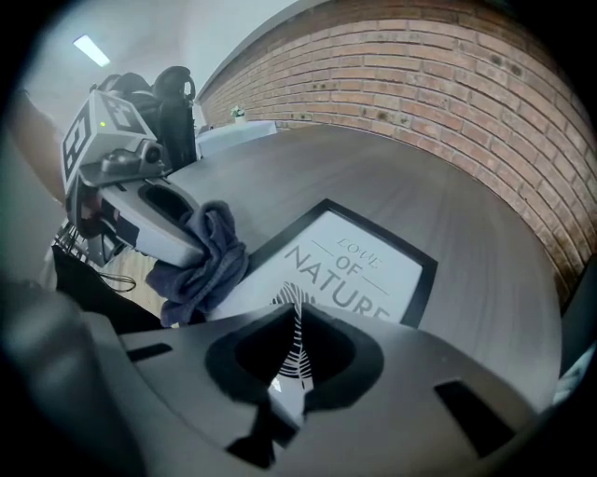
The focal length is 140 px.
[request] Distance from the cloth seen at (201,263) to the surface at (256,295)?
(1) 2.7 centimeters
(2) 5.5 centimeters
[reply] 2
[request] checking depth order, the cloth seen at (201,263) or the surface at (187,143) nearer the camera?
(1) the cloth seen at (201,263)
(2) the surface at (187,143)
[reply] 1
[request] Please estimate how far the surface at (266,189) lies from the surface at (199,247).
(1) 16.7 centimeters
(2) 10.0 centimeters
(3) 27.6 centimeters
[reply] 1
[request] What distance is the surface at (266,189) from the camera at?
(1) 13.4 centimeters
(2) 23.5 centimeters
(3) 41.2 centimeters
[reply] 2
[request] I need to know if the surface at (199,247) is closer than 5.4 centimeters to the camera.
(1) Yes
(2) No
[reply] 2
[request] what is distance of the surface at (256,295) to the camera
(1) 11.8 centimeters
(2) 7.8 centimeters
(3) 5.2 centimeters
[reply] 1
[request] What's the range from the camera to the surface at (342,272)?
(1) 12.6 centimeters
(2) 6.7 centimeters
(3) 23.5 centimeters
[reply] 1
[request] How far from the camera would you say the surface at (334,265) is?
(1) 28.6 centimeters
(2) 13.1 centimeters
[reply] 2
